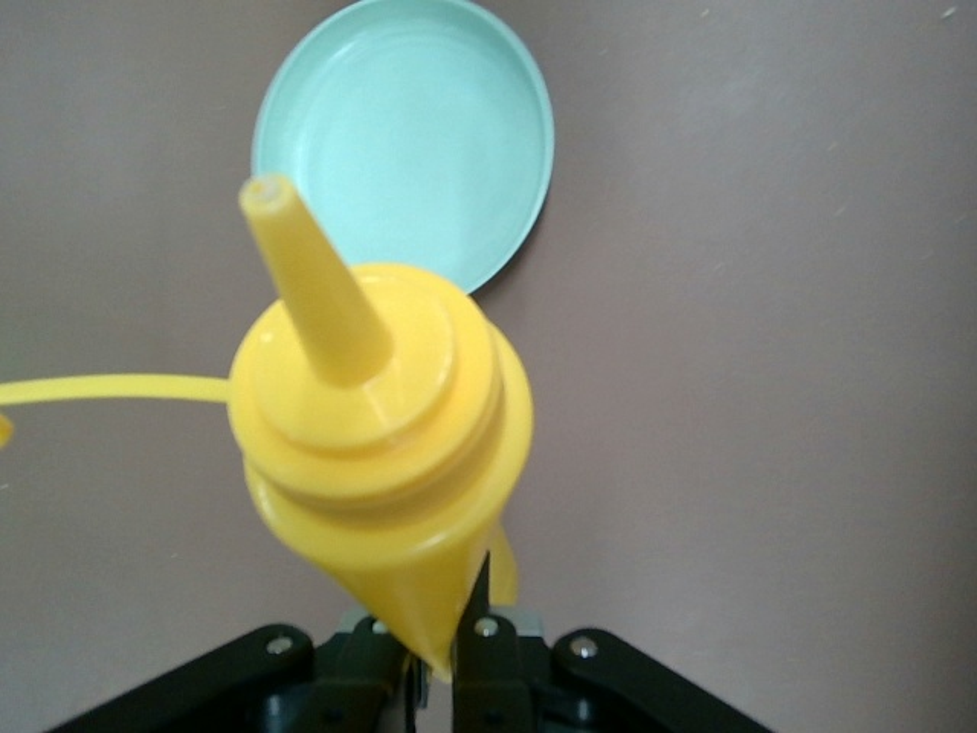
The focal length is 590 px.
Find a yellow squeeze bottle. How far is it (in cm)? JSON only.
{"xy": [382, 405], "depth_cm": 7.6}
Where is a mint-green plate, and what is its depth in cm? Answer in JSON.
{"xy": [405, 118], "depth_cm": 38.4}
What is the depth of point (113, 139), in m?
0.45
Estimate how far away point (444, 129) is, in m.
0.38
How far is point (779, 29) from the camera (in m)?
0.33
